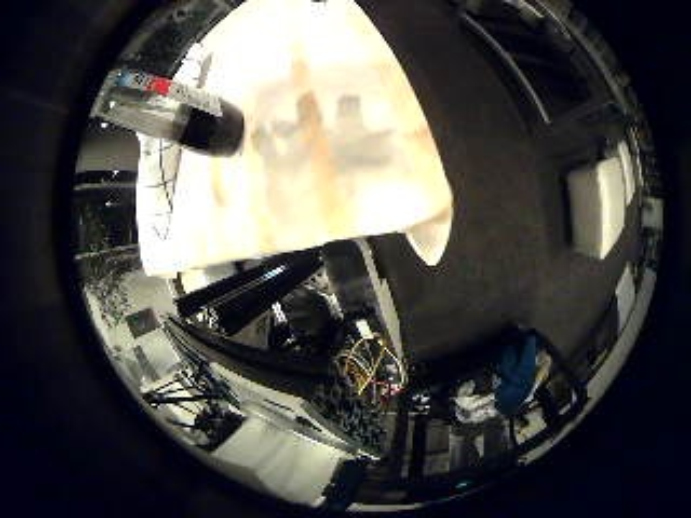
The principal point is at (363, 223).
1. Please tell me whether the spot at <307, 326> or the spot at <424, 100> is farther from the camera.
The spot at <424, 100>.
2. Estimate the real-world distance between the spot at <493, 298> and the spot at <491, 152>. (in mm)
About 734 millimeters.
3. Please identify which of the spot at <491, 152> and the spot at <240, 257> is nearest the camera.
The spot at <240, 257>.
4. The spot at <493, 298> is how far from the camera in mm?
About 631 millimeters.
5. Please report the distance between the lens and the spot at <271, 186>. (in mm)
About 117 millimeters.
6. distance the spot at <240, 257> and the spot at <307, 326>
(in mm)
About 475 millimeters.
